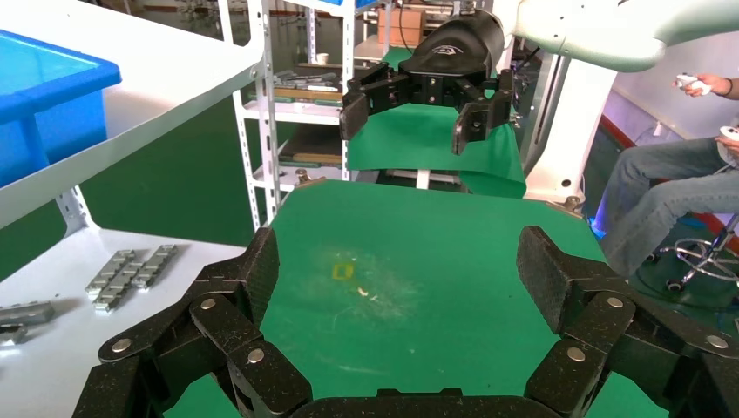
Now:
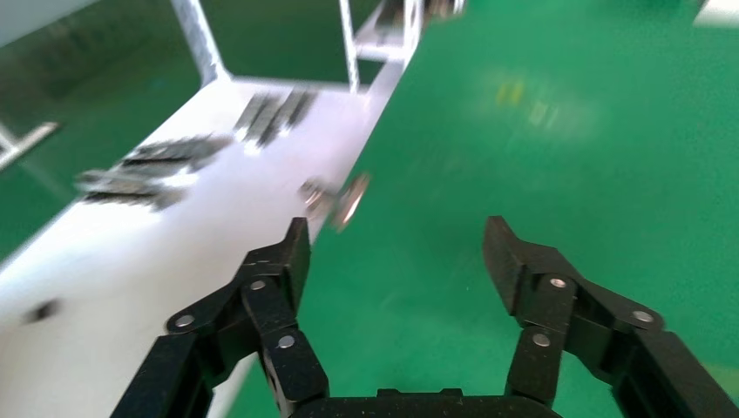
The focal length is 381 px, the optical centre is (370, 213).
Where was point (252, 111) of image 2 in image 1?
[113, 267]
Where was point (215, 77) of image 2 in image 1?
[84, 226]
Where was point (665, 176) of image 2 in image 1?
[458, 353]
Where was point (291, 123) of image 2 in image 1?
[153, 279]
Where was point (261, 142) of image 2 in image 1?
[115, 302]
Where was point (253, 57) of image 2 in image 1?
[157, 176]
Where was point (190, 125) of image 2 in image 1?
[39, 282]
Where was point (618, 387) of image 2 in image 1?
on the gripper
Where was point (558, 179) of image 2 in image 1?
[370, 360]
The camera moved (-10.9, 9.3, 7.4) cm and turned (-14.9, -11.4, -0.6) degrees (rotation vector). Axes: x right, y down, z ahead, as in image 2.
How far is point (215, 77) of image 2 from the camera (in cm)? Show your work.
In image 1: (84, 226)
Lens distortion: small
With the camera's turn undone = (84, 226) rotated by (14.9, 11.4, 0.6) degrees = (184, 127)
Parallax in y = 127 − 77 = 50 px
Pixels from centre = 127 − 213 = -86 px
Depth = (focal length × move down − pixels from centre × move ahead) ÷ parallax = (381 × 9.3 − (-86) × 7.4) ÷ 50 = (3543.3 − (-636.4)) ÷ 50 = 4179.7 ÷ 50 = 83.6 cm
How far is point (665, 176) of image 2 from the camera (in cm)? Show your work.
In image 1: (458, 353)
Lens distortion: small
With the camera's turn undone = (458, 353) rotated by (14.9, 11.4, 0.6) degrees = (534, 255)
Parallax in x = 534 − 665 = -131 px
Pixels from centre = 534 − 370 = 164 px
Depth = (focal length × move right − pixels from centre × move ahead) ÷ parallax = (381 × (-10.9) − 164 × 7.4) ÷ (-131) = (-4152.9 − 1213.6) ÷ (-131) = -5366.5 ÷ (-131) = 41.0 cm
